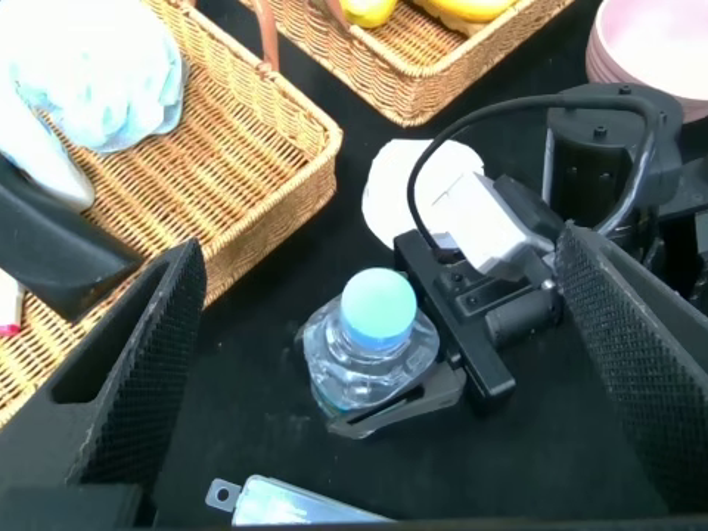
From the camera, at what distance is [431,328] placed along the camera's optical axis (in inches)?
9.67

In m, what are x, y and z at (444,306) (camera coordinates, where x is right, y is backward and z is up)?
(0.049, -0.261, -0.022)

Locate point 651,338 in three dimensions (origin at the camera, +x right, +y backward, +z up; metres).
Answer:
(0.054, -0.087, -0.013)

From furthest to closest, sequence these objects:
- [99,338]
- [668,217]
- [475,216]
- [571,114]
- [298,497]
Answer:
[298,497] → [668,217] → [571,114] → [475,216] → [99,338]

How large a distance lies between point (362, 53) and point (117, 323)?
1.299 ft

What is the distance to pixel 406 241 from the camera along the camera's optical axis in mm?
286

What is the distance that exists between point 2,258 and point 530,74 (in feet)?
1.604

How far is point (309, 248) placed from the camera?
387mm

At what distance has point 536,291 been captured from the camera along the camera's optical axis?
25.9 cm

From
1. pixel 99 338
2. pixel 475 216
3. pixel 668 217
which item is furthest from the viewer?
pixel 668 217

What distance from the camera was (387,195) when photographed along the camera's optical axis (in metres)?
0.375

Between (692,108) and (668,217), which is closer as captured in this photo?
(668,217)

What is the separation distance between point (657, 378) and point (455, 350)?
168 millimetres

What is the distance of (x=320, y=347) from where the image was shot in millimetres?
229

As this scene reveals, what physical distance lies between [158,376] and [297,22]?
0.453 m

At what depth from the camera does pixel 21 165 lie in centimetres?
30.0

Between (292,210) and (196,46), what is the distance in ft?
0.611

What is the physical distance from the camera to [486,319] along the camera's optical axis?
25.4cm

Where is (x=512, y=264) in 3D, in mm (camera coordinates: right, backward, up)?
(63, -191, 0)

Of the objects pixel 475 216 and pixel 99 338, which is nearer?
pixel 99 338

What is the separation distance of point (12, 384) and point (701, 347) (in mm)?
385

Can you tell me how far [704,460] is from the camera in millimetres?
76

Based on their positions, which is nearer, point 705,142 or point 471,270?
point 471,270
